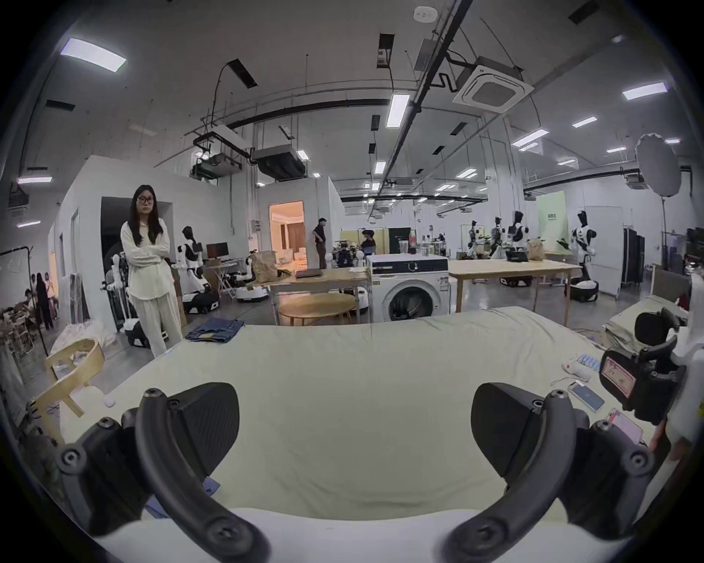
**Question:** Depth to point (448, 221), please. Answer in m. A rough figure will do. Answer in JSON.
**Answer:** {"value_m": 7.1}

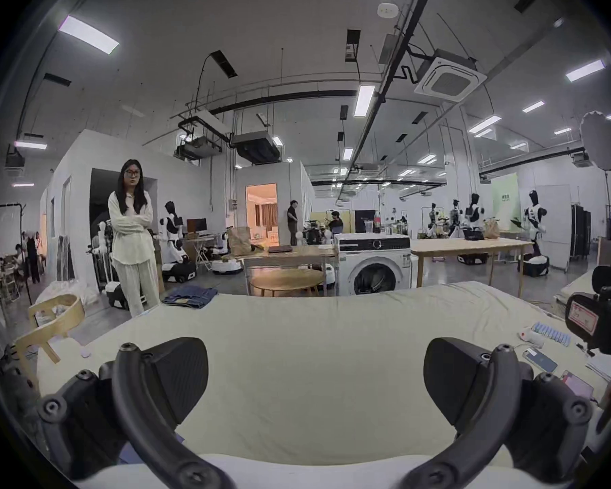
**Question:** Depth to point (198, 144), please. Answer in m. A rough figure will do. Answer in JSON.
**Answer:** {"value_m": 4.5}

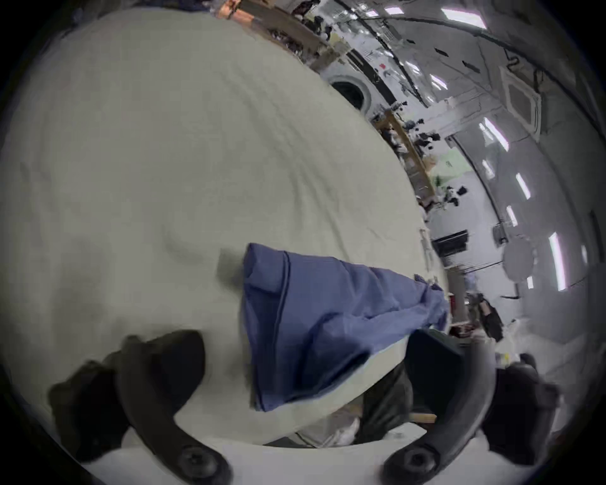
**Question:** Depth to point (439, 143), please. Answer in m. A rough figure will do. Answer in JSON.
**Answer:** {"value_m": 4.6}

